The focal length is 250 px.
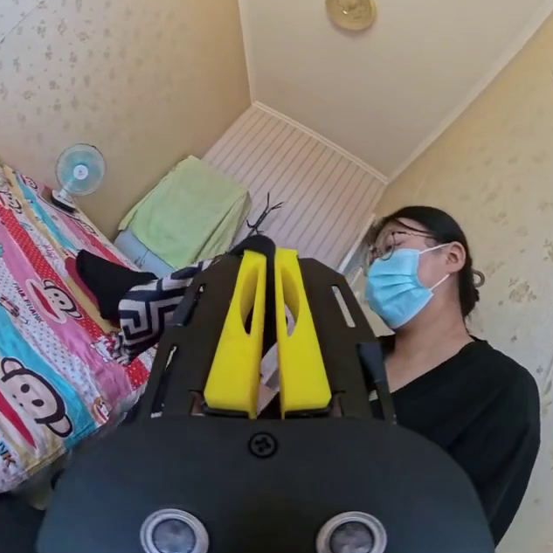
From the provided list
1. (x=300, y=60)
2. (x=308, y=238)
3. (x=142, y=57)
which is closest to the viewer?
(x=142, y=57)

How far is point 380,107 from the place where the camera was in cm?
226.6

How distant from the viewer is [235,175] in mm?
3330

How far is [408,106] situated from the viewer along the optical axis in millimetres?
2001

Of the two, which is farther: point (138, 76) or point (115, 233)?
point (115, 233)

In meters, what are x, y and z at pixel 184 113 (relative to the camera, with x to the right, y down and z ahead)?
(-1.110, -1.939, 2.431)

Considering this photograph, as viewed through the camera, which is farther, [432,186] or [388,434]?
[432,186]

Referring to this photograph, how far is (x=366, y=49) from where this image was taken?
5.402 feet

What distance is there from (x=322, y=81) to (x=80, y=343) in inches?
129.97

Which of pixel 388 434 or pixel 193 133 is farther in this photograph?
pixel 193 133

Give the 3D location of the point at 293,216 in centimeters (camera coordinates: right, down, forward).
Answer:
(24.4, -83.1, 334.5)

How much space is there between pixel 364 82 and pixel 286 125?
160.5 centimetres

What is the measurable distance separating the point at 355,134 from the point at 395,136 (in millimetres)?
611

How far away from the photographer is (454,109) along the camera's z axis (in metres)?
1.668

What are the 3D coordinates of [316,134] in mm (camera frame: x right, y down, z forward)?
(631, -2183, 3384)

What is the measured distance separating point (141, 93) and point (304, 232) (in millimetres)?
2595

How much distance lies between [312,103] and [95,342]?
3505 millimetres

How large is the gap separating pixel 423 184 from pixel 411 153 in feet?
3.376

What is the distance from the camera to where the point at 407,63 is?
1546mm

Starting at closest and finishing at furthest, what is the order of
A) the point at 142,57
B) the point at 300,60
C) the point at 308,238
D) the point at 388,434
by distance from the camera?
the point at 388,434, the point at 142,57, the point at 300,60, the point at 308,238

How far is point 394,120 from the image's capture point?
2313 mm

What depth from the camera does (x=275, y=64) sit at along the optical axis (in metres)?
2.417

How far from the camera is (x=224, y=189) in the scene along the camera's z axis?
116.26 inches
